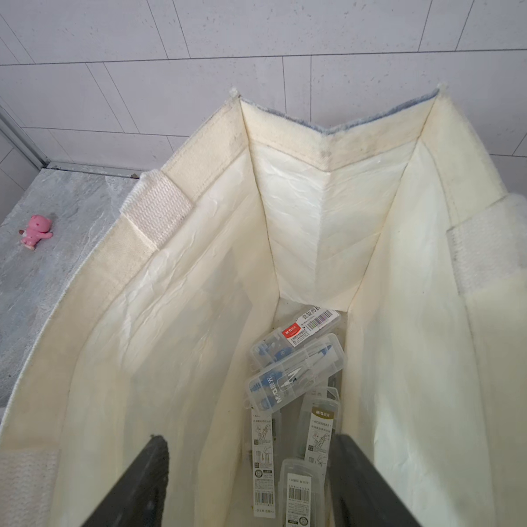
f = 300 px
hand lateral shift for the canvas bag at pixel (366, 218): Right 0.098 meters
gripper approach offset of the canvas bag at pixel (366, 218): 0.187 meters
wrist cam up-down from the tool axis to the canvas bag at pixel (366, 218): Up 0.018 meters
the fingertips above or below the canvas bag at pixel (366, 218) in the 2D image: Below
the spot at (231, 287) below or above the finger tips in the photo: Above
